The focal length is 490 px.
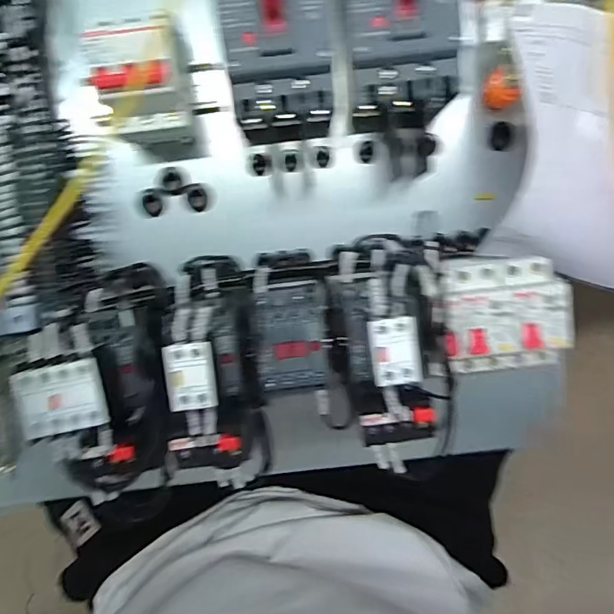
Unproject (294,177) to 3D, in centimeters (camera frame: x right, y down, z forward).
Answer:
(-1.0, -10.2, 38.8)

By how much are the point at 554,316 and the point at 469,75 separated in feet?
0.635

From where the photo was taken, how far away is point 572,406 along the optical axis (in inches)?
39.30

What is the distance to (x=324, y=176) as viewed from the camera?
389mm

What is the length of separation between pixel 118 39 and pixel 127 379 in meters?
0.214

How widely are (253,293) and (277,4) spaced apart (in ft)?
0.606

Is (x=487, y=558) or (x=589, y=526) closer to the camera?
(x=487, y=558)

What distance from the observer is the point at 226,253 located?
391mm

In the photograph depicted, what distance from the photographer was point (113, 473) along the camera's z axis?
310mm

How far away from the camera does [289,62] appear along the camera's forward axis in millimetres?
323

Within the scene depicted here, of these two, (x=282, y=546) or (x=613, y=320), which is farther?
(x=613, y=320)

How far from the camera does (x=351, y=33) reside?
1.045 ft

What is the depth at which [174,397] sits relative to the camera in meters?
0.288

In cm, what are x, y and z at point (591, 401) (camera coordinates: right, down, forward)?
(56.2, 18.8, 97.3)

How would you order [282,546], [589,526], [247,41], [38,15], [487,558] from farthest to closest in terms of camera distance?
[589,526]
[487,558]
[282,546]
[38,15]
[247,41]

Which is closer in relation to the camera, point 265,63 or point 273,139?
point 265,63

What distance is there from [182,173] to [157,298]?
0.102 m

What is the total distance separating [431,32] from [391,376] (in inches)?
8.67

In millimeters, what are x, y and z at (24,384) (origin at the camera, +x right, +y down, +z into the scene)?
(-158, 43, 276)

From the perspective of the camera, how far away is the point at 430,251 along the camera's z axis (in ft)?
1.193

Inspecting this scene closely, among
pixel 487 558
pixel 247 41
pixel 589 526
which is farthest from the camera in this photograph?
pixel 589 526

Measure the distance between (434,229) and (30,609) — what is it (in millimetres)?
1162

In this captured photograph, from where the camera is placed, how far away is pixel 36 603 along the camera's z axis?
1038 mm
